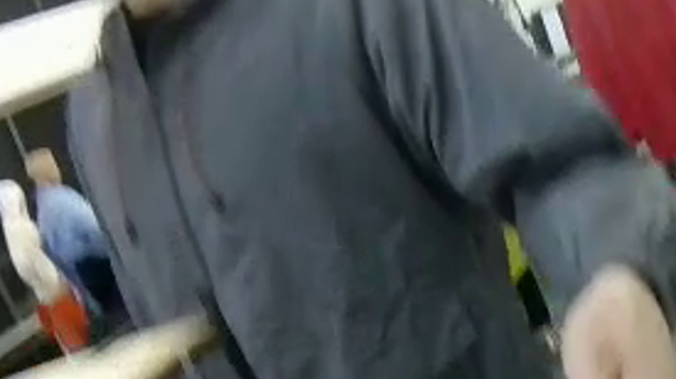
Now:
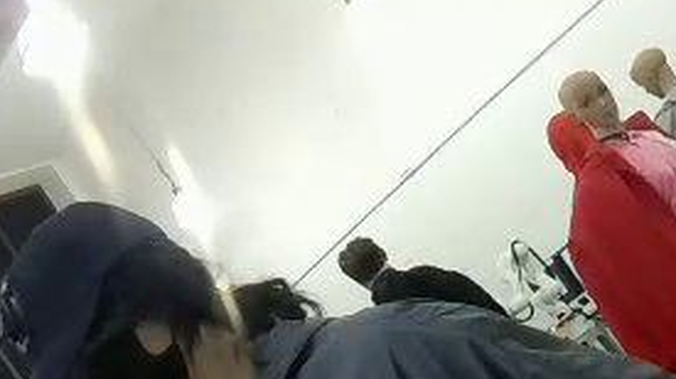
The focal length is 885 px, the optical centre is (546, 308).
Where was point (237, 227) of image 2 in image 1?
out of view
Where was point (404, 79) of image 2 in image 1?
out of view
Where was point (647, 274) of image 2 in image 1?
[637, 32]
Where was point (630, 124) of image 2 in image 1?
out of view
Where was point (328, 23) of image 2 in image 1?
out of view
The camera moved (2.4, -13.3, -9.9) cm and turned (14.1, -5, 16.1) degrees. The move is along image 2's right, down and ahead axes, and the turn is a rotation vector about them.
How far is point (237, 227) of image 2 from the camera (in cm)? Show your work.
Same point in image 1: out of view, so can't triangulate
Estimated depth ≈ 588.8 cm
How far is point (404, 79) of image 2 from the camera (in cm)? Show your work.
Same point in image 1: out of view, so can't triangulate
Estimated depth ≈ 519.0 cm
